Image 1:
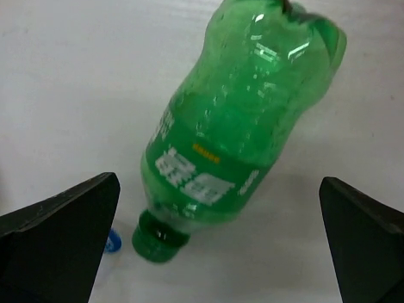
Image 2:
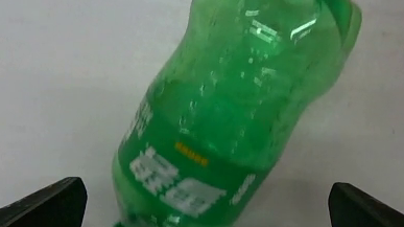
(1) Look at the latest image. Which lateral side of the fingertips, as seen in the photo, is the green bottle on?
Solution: right
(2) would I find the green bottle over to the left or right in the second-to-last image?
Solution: right
